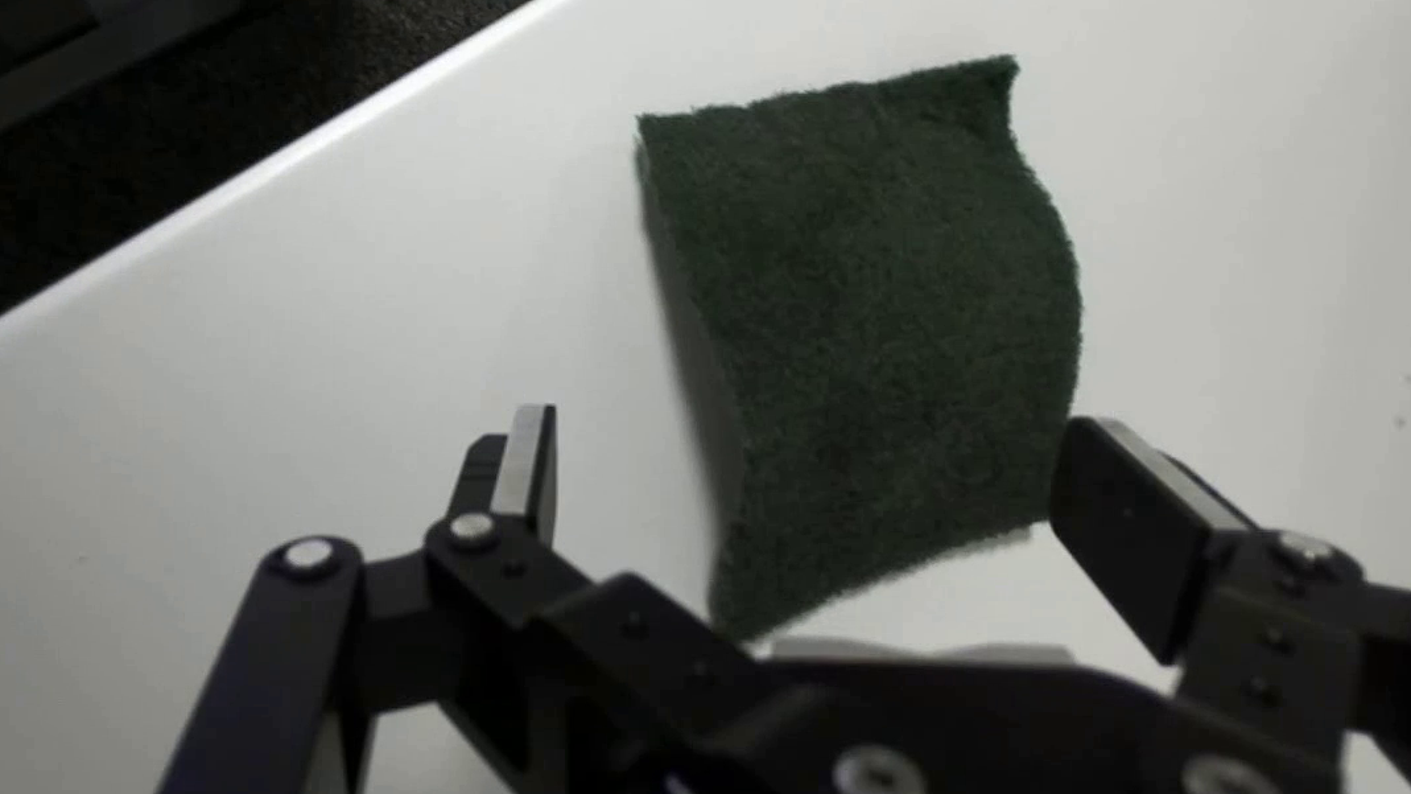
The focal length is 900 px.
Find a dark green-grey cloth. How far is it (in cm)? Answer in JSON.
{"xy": [862, 223], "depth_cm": 23.0}
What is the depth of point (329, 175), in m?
0.196
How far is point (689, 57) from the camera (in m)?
0.226
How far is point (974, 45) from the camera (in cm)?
26.2
